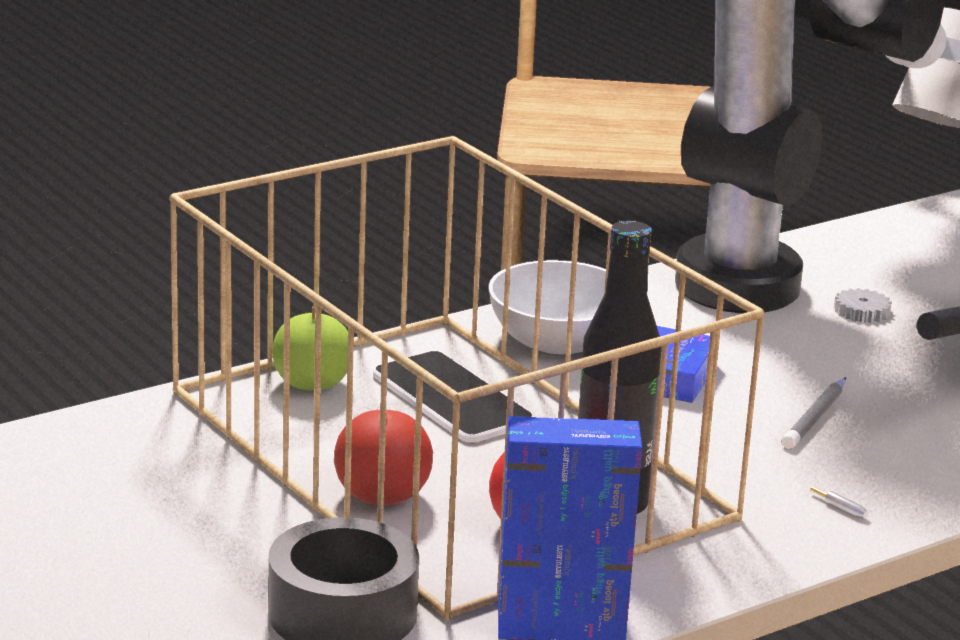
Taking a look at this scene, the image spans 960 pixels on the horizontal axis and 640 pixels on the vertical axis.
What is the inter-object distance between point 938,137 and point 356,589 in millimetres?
3873

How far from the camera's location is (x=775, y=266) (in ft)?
7.096

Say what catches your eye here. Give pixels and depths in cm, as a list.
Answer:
- gear (862, 305): 214.8 cm
- marker (812, 414): 194.5 cm

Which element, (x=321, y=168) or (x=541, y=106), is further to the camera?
(x=541, y=106)

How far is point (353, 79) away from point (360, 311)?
11.325 feet

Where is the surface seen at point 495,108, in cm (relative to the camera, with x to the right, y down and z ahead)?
(3.5, -48.3, 530.1)

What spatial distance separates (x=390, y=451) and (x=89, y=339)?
2.455 m

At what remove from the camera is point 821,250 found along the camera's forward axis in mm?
2291

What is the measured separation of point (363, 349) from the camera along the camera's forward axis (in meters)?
2.046

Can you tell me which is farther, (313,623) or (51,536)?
(51,536)

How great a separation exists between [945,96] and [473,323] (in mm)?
660

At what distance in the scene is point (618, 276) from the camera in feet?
5.672

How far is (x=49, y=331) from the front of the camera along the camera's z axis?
415.3 centimetres

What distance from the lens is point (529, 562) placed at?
160.9 centimetres

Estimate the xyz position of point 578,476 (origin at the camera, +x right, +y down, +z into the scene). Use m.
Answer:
(0.067, 0.107, 1.580)

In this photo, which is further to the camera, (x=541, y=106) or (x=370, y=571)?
(x=541, y=106)

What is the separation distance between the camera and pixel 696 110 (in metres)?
2.123

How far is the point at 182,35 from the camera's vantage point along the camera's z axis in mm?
5672
